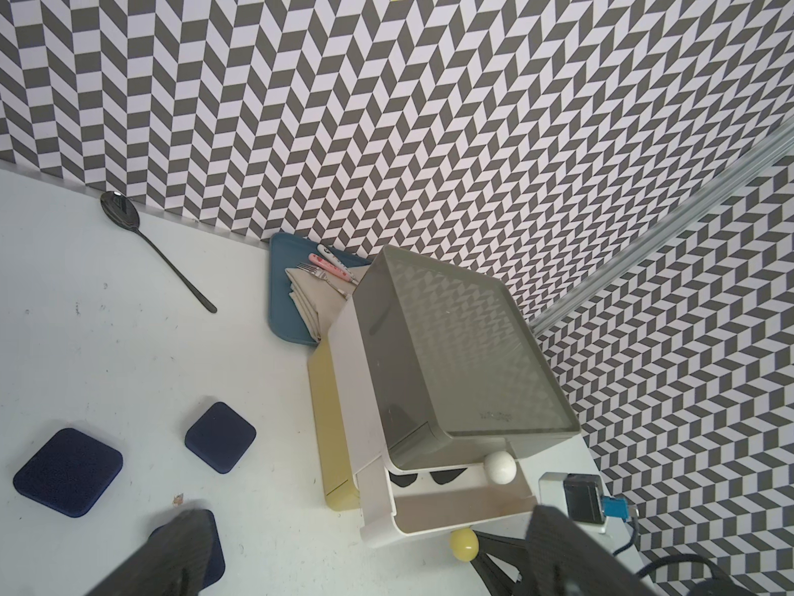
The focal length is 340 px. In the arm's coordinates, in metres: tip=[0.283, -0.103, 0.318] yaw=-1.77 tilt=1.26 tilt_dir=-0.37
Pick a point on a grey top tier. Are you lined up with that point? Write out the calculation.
Grey top tier: pixel (468, 356)
Spot straight below the gripper: below the image
Gap right in the image: about 0.178 m
Gap up in the image: about 0.180 m
Image right, in the arm's axes = (cos(yaw), sin(yaw)) = (cos(-1.77), sin(-1.77)) = (-0.198, -0.980)
Image up, in the arm's axes = (-sin(yaw), cos(yaw)) = (0.980, -0.198)
Move = gap right * image right + gap up * image up = 0.178 * (-0.198, -0.980) + 0.180 * (0.980, -0.198) = (0.141, -0.210) m
New position = tip + move = (0.283, -0.103) + (0.141, -0.210) = (0.424, -0.313) m
Length of the move = sqrt(0.141^2 + (-0.210)^2) = 0.253 m
Lined up (within 0.02 m)? 0.253 >= 0.02, so no
